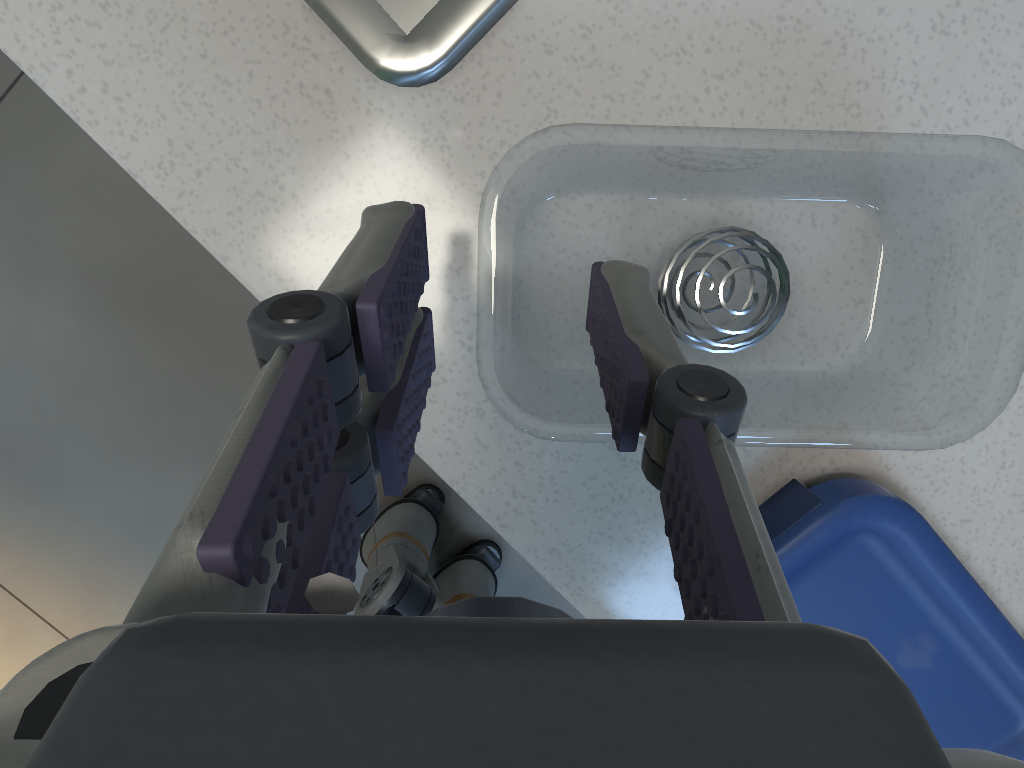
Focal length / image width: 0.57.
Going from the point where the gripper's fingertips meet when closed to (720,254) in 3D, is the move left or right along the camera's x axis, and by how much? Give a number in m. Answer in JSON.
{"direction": "right", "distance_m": 0.066}

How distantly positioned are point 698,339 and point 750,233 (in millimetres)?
42

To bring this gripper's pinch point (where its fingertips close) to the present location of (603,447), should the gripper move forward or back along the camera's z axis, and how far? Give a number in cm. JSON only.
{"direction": "forward", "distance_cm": 11.2}

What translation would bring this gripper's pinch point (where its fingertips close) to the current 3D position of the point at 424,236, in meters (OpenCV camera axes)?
(-0.019, -0.022, 0.003)

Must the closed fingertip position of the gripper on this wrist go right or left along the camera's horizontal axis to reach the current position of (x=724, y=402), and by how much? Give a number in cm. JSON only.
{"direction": "right", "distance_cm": 3.5}

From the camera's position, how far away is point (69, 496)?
4.001 ft

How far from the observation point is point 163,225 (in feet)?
3.62

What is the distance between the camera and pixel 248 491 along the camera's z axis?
62 millimetres

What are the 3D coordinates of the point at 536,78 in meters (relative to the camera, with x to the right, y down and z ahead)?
(0.009, -0.109, 0.214)

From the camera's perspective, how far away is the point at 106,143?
0.22 meters

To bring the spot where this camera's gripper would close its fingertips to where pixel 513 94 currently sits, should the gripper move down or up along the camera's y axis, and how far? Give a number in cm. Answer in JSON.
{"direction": "up", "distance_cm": 9.2}

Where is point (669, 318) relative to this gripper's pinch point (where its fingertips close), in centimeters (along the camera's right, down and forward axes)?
(5.4, -1.1, 7.1)

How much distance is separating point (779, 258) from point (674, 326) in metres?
0.04

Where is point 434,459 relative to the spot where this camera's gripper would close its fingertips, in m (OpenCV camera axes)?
(-0.031, 0.043, 0.113)

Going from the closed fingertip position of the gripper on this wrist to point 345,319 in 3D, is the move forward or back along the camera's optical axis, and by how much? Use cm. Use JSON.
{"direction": "back", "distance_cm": 4.0}

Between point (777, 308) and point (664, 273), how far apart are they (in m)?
0.04

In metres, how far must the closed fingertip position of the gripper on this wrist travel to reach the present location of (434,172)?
0.11

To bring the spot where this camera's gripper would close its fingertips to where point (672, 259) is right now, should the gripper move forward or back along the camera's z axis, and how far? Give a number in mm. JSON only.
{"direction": "forward", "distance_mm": 69}

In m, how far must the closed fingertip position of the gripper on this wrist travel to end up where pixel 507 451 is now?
0.12

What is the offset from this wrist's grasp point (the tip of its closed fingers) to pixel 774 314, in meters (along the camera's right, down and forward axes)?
(0.092, -0.012, 0.076)
